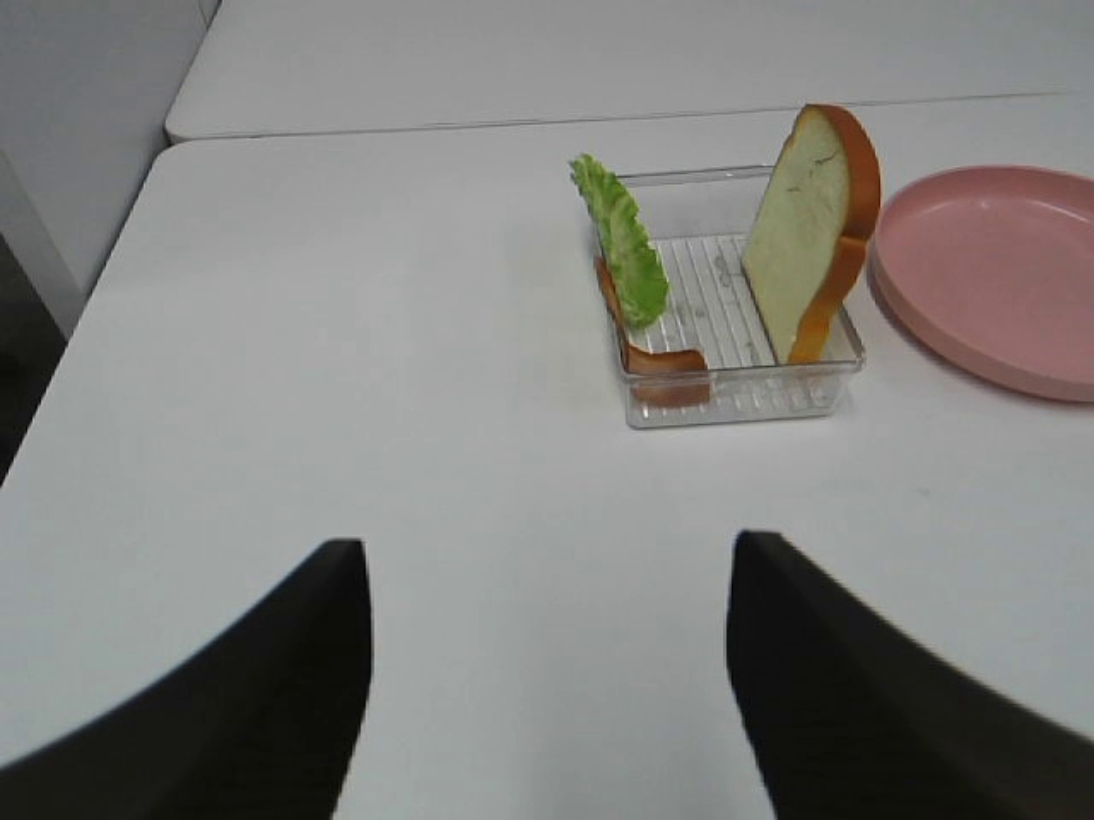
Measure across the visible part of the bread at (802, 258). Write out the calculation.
True size ≈ 13.8 cm
Endpoints: (772, 342), (854, 118)
Size in the image = sqrt((854 - 772)^2 + (342 - 118)^2) = 239 px
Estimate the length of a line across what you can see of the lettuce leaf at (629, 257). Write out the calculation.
True size ≈ 11.4 cm
Endpoints: (592, 157), (653, 321)
Size in the image = sqrt((653 - 592)^2 + (321 - 157)^2) = 175 px
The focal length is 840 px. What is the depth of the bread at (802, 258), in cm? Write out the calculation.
Depth = focal length * true size / size in the image = 840 * 13.8 / 239 = 48.5 cm
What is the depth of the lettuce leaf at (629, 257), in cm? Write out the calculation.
Depth = focal length * true size / size in the image = 840 * 11.4 / 175 = 54.7 cm
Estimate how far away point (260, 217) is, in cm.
63.3
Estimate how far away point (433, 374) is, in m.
0.519
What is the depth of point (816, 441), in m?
0.480
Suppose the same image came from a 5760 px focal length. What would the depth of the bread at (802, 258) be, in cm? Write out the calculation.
Depth = focal length * true size / size in the image = 5760 * 13.8 / 239 = 332.6 cm
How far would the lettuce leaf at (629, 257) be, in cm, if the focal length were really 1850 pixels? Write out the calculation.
Depth = focal length * true size / size in the image = 1850 * 11.4 / 175 = 120.5 cm
